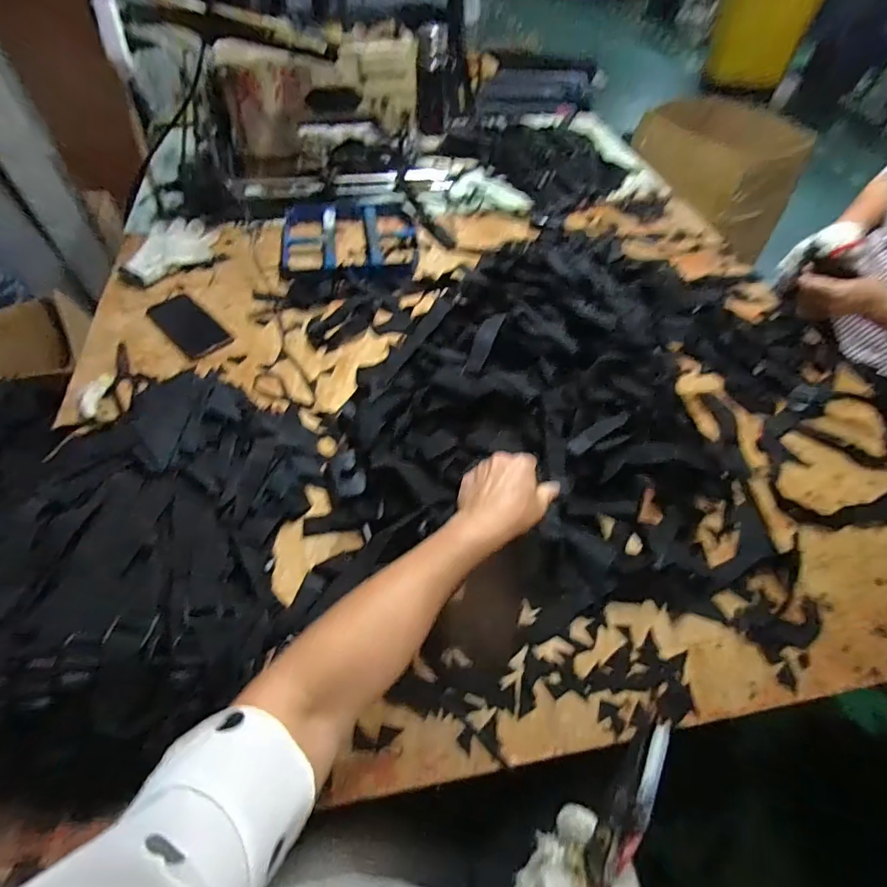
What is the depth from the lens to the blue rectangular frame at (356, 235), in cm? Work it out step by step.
Edge pixels: (281, 240), (417, 236)
Actual size across the line of sight ≈ 25.9 cm
Size in pixels = √((417 − 281)² + (240 − 236)²) = 136 px
Focal length ≈ 480 px
Depth = focal length × actual size / size in pixels = 480 × 25.9 / 136 = 91.4 cm
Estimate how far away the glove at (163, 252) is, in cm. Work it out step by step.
Edge pixels: (121, 268), (217, 231)
Actual size across the line of sight ≈ 19.5 cm
Size in pixels = √((217 − 121)² + (268 − 231)²) = 103 px
Depth = focal length × actual size / size in pixels = 480 × 19.5 / 103 = 90.9 cm
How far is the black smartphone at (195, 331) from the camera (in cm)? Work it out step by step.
Edge pixels: (162, 301), (214, 351)
Actual size across the line of sight ≈ 12.1 cm
Size in pixels = √((214 − 162)² + (351 − 301)²) = 72 px
Depth = focal length × actual size / size in pixels = 480 × 12.1 / 72 = 80.7 cm
